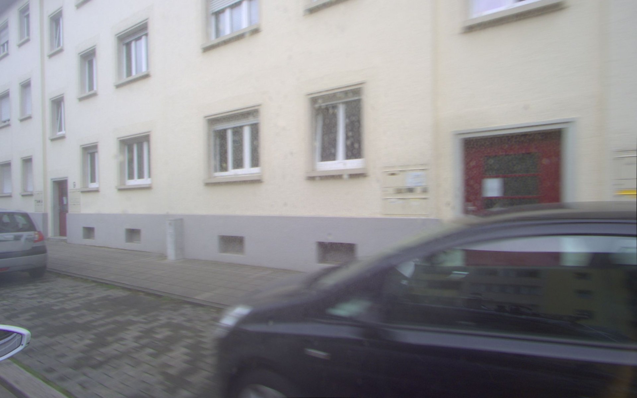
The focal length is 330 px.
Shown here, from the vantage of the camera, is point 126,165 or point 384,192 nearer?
point 384,192

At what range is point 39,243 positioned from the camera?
680cm

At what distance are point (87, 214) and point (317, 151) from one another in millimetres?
9247

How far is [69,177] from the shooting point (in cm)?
1214

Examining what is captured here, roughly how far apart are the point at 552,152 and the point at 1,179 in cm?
2161

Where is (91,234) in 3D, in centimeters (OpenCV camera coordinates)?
(-800, 99, 1144)

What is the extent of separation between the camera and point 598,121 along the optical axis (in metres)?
4.22

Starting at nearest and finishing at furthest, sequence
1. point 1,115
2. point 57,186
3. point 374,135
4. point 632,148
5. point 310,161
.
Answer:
point 632,148 < point 374,135 < point 310,161 < point 57,186 < point 1,115

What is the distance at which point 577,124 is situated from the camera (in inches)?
170

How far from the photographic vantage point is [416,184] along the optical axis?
5.26 m

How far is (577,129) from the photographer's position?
4.31m

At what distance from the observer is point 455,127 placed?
5.08 meters

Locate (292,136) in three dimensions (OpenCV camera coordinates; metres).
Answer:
(-0.52, -1.31, 6.50)

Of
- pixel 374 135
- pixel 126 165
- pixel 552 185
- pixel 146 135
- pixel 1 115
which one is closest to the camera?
pixel 552 185

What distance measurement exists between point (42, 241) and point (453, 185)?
8.18m

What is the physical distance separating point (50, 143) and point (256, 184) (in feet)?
37.1

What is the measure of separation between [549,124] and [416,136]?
1766 millimetres

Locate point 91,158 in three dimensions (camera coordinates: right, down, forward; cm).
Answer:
(-809, -159, 1157)

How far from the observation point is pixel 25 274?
24.1 ft

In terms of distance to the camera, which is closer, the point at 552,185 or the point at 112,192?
the point at 552,185

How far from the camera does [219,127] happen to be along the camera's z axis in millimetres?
7816

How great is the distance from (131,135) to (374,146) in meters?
7.90

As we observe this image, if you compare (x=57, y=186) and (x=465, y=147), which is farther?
(x=57, y=186)
